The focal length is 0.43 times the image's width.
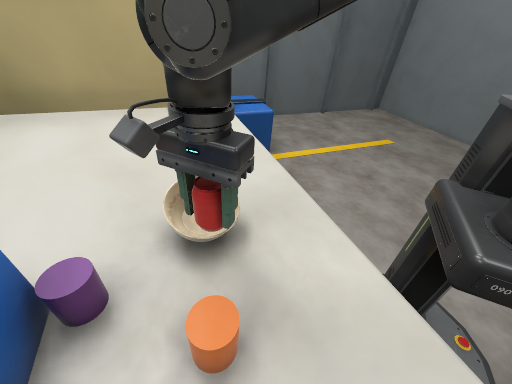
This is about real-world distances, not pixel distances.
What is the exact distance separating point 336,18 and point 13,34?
3.324 metres

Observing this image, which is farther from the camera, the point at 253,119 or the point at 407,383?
the point at 253,119

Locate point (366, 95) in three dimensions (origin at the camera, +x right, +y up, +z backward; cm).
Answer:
(183.1, 159.9, -385.0)

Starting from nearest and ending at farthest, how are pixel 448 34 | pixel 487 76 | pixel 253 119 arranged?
1. pixel 253 119
2. pixel 487 76
3. pixel 448 34

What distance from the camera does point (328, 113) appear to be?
12.063 feet

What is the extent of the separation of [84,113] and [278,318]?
0.920m

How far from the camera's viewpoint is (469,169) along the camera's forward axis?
1.867 ft

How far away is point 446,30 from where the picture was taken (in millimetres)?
2999

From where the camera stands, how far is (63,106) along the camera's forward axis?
3.048ft

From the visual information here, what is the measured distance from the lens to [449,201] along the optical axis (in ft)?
1.710

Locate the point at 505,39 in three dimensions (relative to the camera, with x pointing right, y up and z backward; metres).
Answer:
(2.708, 1.655, -2.523)

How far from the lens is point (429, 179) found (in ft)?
7.231

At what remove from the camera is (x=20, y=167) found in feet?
1.706

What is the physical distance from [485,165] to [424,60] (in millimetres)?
3783

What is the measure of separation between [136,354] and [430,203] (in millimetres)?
688

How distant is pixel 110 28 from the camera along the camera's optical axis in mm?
850

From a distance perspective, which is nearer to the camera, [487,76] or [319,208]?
[319,208]

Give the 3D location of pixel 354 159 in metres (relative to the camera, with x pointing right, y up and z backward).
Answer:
(1.033, 0.341, -2.438)

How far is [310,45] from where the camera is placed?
3041 mm

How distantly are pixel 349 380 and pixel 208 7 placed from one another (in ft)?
1.130

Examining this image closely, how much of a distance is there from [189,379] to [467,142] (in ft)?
13.158

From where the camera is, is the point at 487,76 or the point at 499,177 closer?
the point at 499,177

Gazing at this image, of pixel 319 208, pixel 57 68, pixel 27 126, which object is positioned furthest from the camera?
pixel 57 68
